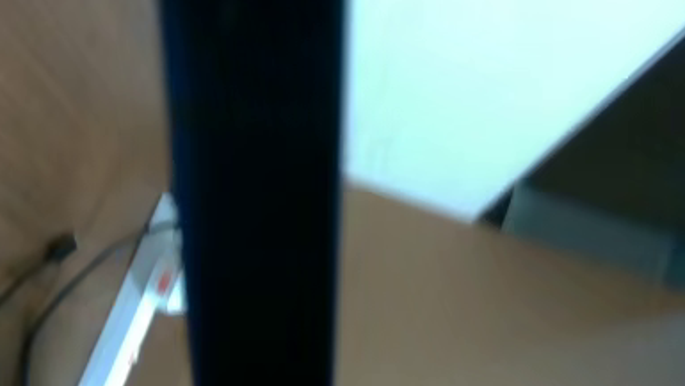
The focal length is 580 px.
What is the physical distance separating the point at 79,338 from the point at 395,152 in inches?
20.51

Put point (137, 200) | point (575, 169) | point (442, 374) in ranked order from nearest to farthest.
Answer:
point (137, 200) < point (442, 374) < point (575, 169)

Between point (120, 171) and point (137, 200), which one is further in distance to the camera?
point (137, 200)

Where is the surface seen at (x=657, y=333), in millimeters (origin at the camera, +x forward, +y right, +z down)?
(920, 482, 218)

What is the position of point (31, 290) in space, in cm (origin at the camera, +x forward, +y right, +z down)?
(35.6, -20.3, 6.4)

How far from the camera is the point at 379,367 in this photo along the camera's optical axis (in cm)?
91.5

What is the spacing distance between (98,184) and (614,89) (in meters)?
0.46

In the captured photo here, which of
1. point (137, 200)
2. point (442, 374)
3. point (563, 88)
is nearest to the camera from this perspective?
point (137, 200)

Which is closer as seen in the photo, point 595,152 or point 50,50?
point 50,50

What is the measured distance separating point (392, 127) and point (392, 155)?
9.2cm

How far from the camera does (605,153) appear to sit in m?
1.40

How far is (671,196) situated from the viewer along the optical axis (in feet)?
4.61

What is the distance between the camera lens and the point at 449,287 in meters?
0.95

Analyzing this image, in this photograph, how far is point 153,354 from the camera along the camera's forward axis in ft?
2.28

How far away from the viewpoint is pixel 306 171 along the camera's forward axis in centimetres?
5.0

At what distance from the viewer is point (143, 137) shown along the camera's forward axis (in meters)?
0.45

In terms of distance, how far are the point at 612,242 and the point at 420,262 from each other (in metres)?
0.64

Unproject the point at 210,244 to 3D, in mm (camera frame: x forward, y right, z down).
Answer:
(50, -12, 5)

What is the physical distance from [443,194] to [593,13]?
1.617 ft

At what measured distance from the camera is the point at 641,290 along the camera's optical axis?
93.6cm

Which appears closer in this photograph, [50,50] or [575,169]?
[50,50]

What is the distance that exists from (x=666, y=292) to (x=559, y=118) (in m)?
0.47

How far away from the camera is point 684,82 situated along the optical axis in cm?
147.0
